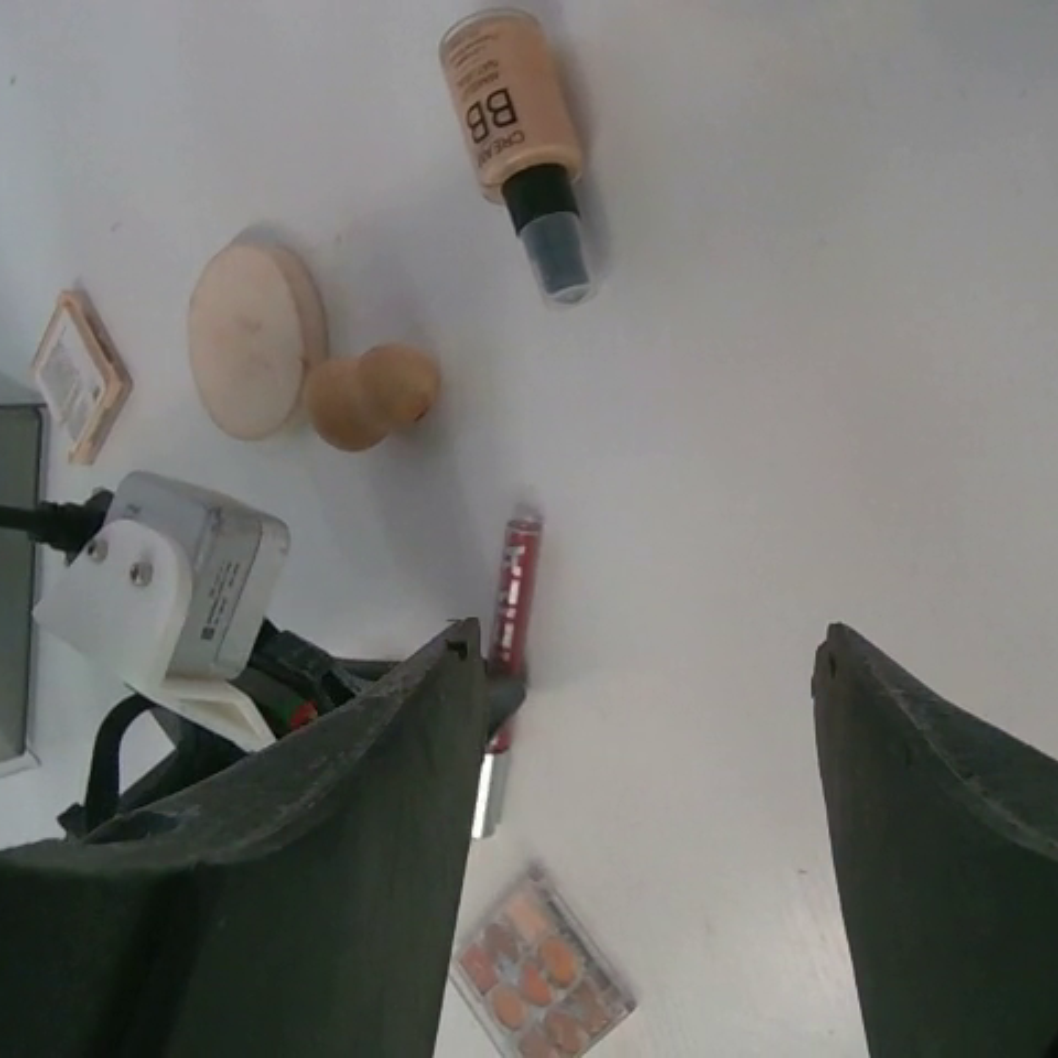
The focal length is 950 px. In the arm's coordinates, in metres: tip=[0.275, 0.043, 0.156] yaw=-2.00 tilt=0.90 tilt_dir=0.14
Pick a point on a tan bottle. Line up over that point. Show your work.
Tan bottle: pixel (492, 54)
Where the gripper would land: (949, 516)
Gap right in the picture ≈ -0.147 m
Gap up in the picture ≈ 0.142 m
Picture right, in the arm's axes = (cos(yaw), sin(yaw)) = (cos(-2.00), sin(-2.00)) = (-0.416, -0.909)
Picture up, in the arm's axes = (-sin(yaw), cos(yaw)) = (0.909, -0.416)
Move = gap right × picture right + gap up × picture up = -0.147 × (-0.416, -0.909) + 0.142 × (0.909, -0.416) = (0.190, 0.075) m
Goal = tip + move = (0.275, 0.043) + (0.190, 0.075) = (0.465, 0.118) m
Distance to move = √(0.190² + 0.075²) = 0.204 m
Lined up to begin with (within 0.02 m)? 0.204 ≥ 0.02, so no
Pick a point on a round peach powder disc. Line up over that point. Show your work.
Round peach powder disc: pixel (252, 320)
Where the gripper would land: (949, 516)
Gap right in the picture ≈ -0.314 m
Gap up in the picture ≈ 0.062 m
Picture right, in the arm's axes = (cos(yaw), sin(yaw)) = (cos(-2.00), sin(-2.00)) = (-0.416, -0.909)
Picture up, in the arm's axes = (-sin(yaw), cos(yaw)) = (0.909, -0.416)
Move = gap right × picture right + gap up × picture up = -0.314 × (-0.416, -0.909) + 0.062 × (0.909, -0.416) = (0.187, 0.260) m
Goal = tip + move = (0.275, 0.043) + (0.187, 0.260) = (0.462, 0.303) m
Distance to move = √(0.187² + 0.260²) = 0.320 m
Lined up to begin with (within 0.02 m)? 0.320 ≥ 0.02, so no
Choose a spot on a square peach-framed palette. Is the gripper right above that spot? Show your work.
Square peach-framed palette: pixel (545, 992)
Where the gripper would land: (949, 516)
Gap right in the picture ≈ -0.148 m
Gap up in the picture ≈ -0.207 m
Picture right, in the arm's axes = (cos(yaw), sin(yaw)) = (cos(-2.00), sin(-2.00)) = (-0.416, -0.909)
Picture up, in the arm's axes = (-sin(yaw), cos(yaw)) = (0.909, -0.416)
Move = gap right × picture right + gap up × picture up = -0.148 × (-0.416, -0.909) + (-0.207) × (0.909, -0.416) = (-0.127, 0.221) m
Goal = tip + move = (0.275, 0.043) + (-0.127, 0.221) = (0.148, 0.264) m
Distance to move = √((-0.127)² + 0.221²) = 0.255 m
Lined up (within 0.02 m)? 0.255 ≥ 0.02, so no
